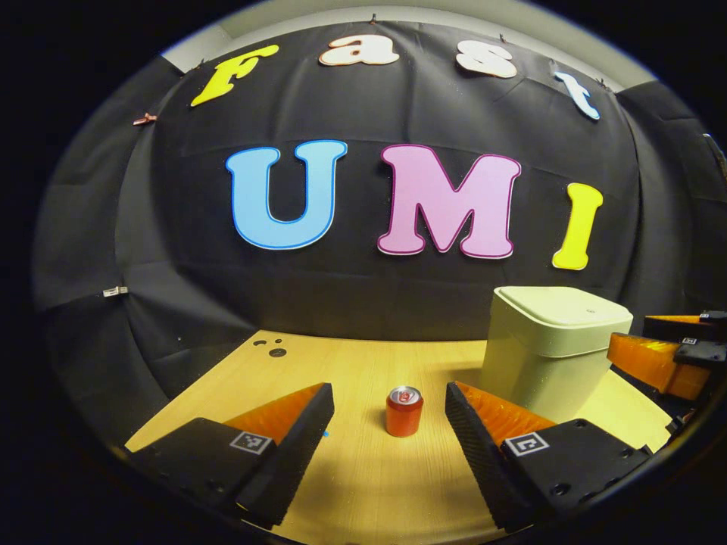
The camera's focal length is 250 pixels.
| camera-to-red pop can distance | 12.5in |
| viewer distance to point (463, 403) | 4.3in |
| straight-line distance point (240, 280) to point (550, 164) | 38.3in |
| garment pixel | no garment visible |
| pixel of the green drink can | not in view |
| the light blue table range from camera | not in view |
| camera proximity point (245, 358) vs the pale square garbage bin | the pale square garbage bin |
